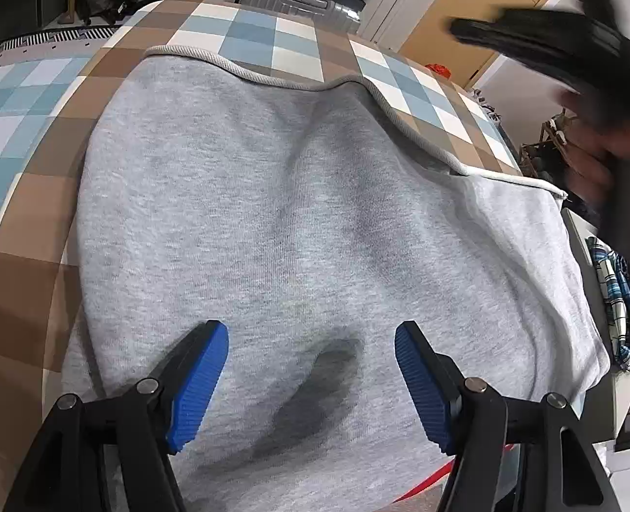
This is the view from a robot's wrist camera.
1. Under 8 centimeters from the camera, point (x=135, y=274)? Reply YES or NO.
NO
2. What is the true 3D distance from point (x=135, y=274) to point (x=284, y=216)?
Around 78 millimeters
